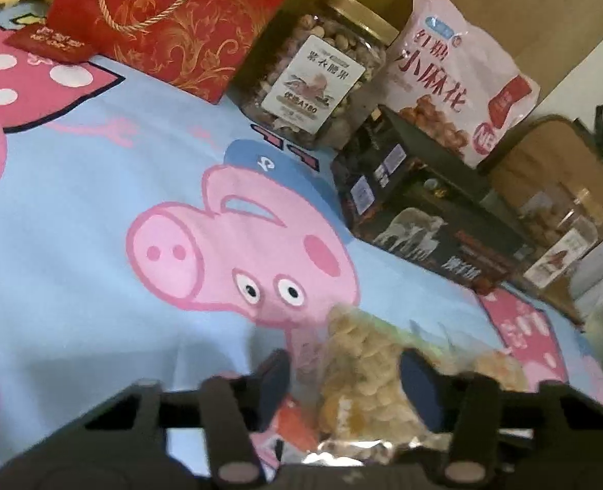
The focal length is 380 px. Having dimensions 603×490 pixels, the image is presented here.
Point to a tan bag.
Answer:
[573, 173]

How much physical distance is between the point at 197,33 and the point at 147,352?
27.2cm

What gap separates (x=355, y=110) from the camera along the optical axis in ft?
1.361

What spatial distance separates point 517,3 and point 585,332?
59.5 centimetres

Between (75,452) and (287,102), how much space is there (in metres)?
0.341

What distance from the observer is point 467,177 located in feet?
1.390

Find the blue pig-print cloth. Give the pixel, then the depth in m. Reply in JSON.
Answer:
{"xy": [86, 234], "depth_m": 0.169}

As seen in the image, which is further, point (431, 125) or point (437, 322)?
point (431, 125)

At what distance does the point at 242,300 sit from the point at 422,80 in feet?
1.064

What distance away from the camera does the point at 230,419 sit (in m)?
0.076

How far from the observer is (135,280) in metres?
0.171

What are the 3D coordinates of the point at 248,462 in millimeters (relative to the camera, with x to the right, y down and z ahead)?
(-11, 40, 62)

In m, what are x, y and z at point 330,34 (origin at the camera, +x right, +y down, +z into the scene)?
(0.021, -0.194, 0.314)

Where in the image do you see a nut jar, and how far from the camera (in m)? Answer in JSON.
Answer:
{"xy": [317, 75], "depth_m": 0.332}

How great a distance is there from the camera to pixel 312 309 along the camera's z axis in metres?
0.227

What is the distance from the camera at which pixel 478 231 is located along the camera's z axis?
31.9 cm

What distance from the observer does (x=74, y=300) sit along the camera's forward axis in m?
0.145

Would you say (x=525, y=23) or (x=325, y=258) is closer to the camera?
(x=325, y=258)

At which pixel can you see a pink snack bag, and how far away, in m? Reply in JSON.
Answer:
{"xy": [455, 70], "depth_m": 0.379}

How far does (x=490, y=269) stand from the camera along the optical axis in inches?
14.11

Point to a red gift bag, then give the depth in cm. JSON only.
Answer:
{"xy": [188, 3], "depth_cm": 27.0}

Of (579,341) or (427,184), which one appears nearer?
(427,184)
